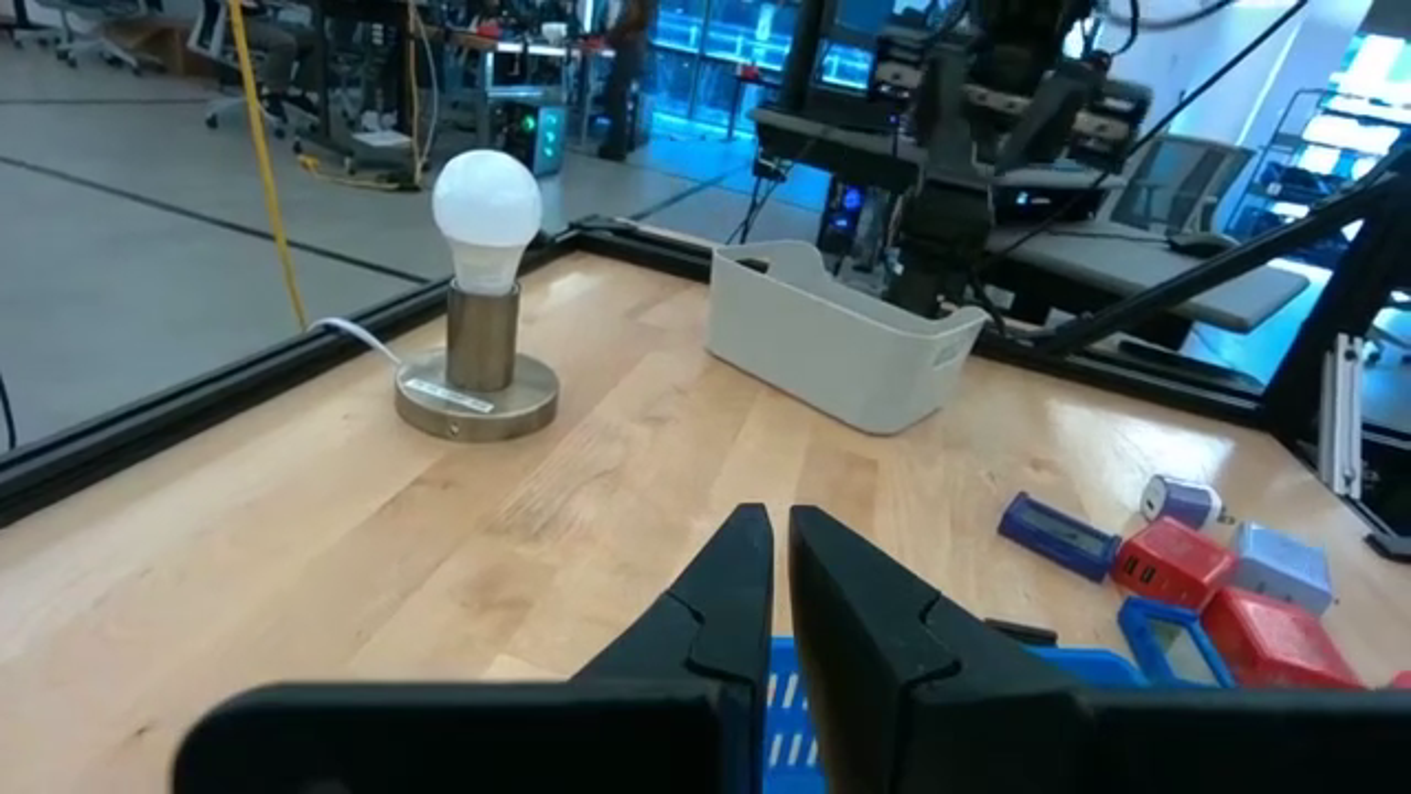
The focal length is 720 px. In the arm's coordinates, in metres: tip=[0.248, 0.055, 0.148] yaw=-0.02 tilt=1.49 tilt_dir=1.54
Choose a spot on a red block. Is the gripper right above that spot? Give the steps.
Red block: at (1266, 631)
Spot straight below the gripper: below the picture
Error right in the picture ≈ 0.286 m
Error up in the picture ≈ 0.176 m
Picture right, in the arm's axes = (cos(yaw), sin(yaw)) = (cos(-0.02), sin(-0.02)) = (1.000, -0.020)
Picture up, in the arm's axes = (-sin(yaw), cos(yaw)) = (0.020, 1.000)
Move = error right × picture right + error up × picture up = 0.286 × (1.000, -0.020) + 0.176 × (0.020, 1.000) = (0.290, 0.170) m
New position = tip + move = (0.248, 0.055) + (0.290, 0.170) = (0.538, 0.225) m
Distance to move = √(0.290² + 0.170²) = 0.336 m
Lined up (within 0.02 m)? 0.336 ≥ 0.02, so no
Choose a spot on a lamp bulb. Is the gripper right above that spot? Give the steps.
Lamp bulb: at (488, 201)
Spot straight below the gripper: below the picture
Error right in the picture ≈ -0.130 m
Error up in the picture ≈ 0.298 m
Picture right, in the arm's axes = (cos(yaw), sin(yaw)) = (cos(-0.02), sin(-0.02)) = (1.000, -0.020)
Picture up, in the arm's axes = (-sin(yaw), cos(yaw)) = (0.020, 1.000)
Move = error right × picture right + error up × picture up = -0.130 × (1.000, -0.020) + 0.298 × (0.020, 1.000) = (-0.124, 0.301) m
New position = tip + move = (0.248, 0.055) + (-0.124, 0.301) = (0.124, 0.356) m
Distance to move = √((-0.124)² + 0.301²) = 0.326 m
Lined up (within 0.02 m)? 0.326 ≥ 0.02, so no
